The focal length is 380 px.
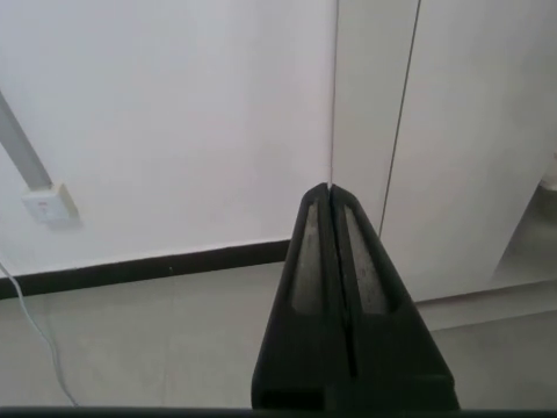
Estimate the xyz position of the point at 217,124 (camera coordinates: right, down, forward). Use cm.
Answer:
(-10.5, -14.5, 65.7)

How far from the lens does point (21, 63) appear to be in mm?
559

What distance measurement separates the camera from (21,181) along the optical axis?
669mm

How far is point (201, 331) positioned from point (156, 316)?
105 millimetres

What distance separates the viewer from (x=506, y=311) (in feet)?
2.56

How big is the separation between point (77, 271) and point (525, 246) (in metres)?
0.93

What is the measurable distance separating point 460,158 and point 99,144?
56.4 centimetres

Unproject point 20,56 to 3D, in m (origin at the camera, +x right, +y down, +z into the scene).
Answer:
(-0.369, -0.218, 0.554)

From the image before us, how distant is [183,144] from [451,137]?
0.44 m

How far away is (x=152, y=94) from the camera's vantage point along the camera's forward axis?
612 mm

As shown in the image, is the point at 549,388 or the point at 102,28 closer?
the point at 102,28

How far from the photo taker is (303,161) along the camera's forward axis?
726 millimetres

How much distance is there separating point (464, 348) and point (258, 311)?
42.8 centimetres

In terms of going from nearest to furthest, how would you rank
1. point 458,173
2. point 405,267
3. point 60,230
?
1. point 458,173
2. point 405,267
3. point 60,230

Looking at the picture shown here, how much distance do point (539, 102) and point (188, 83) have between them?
19.29 inches

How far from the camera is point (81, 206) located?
72.0cm

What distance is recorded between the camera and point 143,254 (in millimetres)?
816

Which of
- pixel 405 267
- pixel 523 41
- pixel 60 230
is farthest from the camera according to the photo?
pixel 60 230

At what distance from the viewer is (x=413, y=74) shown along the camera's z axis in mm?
372

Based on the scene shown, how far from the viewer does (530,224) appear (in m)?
0.77

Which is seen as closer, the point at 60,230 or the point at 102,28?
the point at 102,28

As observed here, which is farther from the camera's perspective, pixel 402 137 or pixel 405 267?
pixel 405 267

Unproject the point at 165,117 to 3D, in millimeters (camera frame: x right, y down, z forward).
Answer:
(-188, -152, 638)
